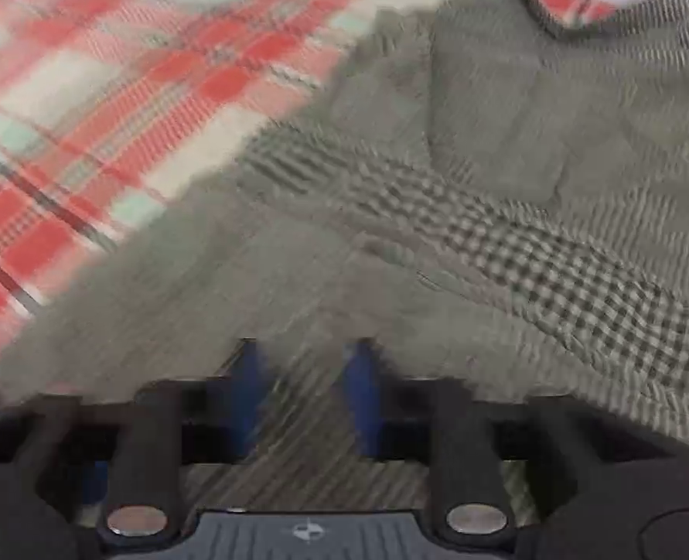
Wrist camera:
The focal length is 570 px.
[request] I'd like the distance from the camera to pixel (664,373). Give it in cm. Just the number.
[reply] 18.0
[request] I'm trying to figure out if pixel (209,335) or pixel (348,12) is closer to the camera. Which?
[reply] pixel (209,335)
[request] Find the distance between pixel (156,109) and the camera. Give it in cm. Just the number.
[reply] 34.3
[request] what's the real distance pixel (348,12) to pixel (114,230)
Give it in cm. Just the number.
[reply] 24.4
